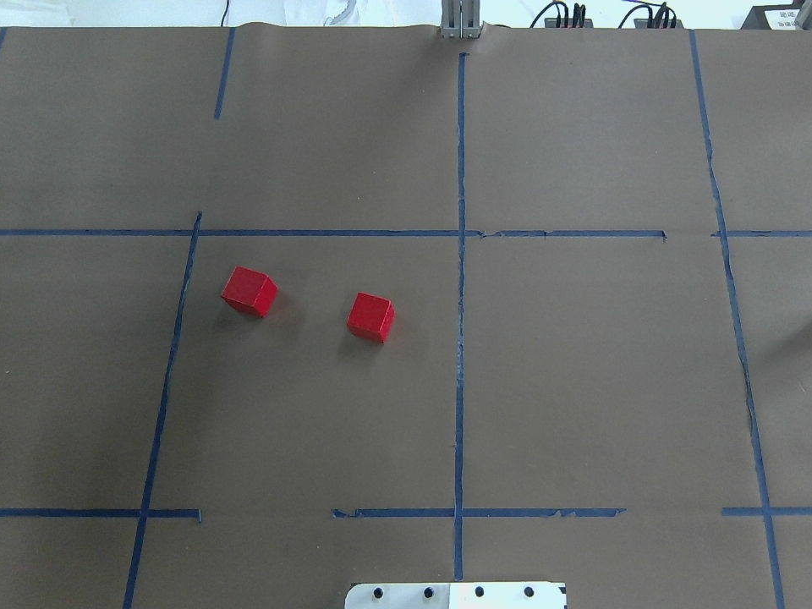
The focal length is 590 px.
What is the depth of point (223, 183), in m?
0.927
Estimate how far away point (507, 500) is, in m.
0.762
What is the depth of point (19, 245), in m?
0.888
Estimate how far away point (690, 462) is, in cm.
78.3
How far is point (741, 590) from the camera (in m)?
0.729
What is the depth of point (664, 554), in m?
0.740
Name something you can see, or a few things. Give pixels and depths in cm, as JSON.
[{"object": "aluminium frame post", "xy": [460, 19], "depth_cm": 99.2}]
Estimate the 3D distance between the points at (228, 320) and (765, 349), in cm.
76.4
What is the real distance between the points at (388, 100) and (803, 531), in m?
0.873
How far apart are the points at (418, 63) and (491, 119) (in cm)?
17.0
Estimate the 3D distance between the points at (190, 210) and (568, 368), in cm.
61.6
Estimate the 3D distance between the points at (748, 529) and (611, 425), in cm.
21.1
